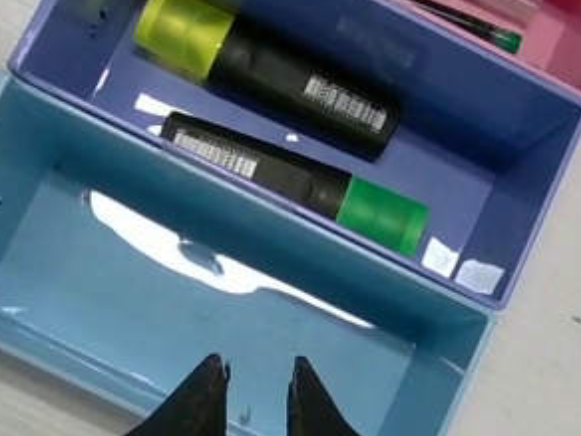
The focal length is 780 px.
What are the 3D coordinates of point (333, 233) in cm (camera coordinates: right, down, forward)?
(1.3, 0.5, 23.7)

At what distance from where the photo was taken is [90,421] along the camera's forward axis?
28.9cm

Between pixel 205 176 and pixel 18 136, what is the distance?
0.07 metres

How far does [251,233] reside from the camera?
287 millimetres

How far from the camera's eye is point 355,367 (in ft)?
0.98

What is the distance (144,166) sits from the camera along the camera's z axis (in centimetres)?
25.4

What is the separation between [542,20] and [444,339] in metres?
0.15

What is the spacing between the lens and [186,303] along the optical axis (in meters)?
0.30

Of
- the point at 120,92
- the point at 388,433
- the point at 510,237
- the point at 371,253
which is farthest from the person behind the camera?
the point at 120,92

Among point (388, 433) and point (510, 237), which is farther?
point (388, 433)

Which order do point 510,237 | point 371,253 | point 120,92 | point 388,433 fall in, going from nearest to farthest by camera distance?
point 371,253 → point 510,237 → point 388,433 → point 120,92

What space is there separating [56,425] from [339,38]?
0.577 feet

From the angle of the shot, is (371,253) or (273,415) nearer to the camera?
(371,253)

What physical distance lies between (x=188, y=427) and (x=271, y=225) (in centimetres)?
15.4

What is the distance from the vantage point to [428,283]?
0.24 metres

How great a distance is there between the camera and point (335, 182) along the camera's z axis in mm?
294

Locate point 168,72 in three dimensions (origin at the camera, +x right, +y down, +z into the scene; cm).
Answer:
(-4.8, -5.6, 31.0)

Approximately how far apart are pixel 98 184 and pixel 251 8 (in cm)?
8.7

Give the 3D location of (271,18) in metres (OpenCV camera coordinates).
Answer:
(-0.007, -0.072, 0.293)

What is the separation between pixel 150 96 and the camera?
30.8cm

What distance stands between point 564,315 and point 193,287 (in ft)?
0.49

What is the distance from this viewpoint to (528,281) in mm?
315

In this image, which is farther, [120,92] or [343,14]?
[120,92]
